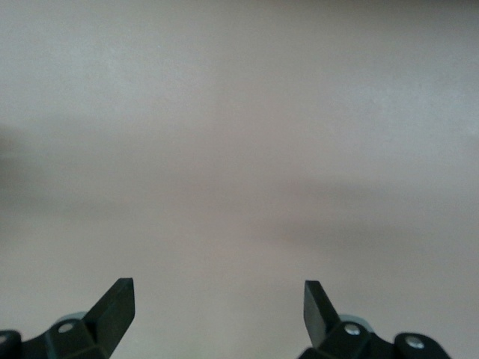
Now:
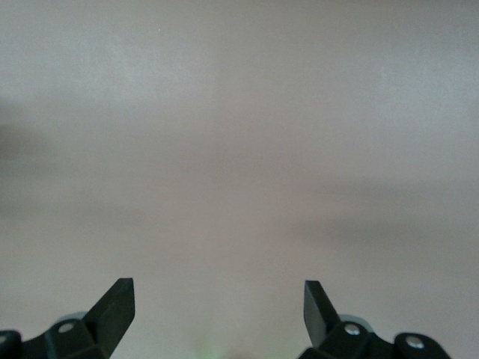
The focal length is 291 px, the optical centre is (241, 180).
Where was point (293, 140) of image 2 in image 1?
[292, 166]
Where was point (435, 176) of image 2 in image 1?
[429, 207]
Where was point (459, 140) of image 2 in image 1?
[453, 172]
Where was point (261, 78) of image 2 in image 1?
[262, 101]
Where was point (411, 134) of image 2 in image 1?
[408, 165]
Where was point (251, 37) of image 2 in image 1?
[254, 59]
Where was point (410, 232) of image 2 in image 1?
[403, 260]
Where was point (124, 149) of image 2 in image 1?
[115, 168]
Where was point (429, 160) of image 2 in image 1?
[424, 190]
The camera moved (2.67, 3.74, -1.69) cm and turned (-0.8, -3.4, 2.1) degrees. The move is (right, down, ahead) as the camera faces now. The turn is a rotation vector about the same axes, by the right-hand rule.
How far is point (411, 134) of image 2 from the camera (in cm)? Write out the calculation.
Match in image 1: (408, 165)
Lens distortion: small
Without the rotation = (408, 165) rotated by (0.8, 3.4, -2.1) degrees = (431, 154)
Shift in x = 431 - 411 = 20 px
Pixels from centre = 431 - 241 = 190 px
Depth = (focal length * move right - pixels from centre * move ahead) / shift = (291 * 2.67 - 190 * (-1.69)) / 20 = (776.97 - (-321.1)) / 20 = 1098.07 / 20 = 54.9 cm
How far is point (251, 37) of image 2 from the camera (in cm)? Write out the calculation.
Match in image 1: (254, 59)
Lens distortion: small
Without the rotation = (254, 59) rotated by (0.8, 3.4, -2.1) degrees = (267, 53)
Shift in x = 267 - 251 = 16 px
Pixels from centre = 267 - 241 = 26 px
Depth = (focal length * move right - pixels from centre * move ahead) / shift = (291 * 2.67 - 26 * (-1.69)) / 16 = (776.97 - (-43.94)) / 16 = 820.91 / 16 = 51.3 cm
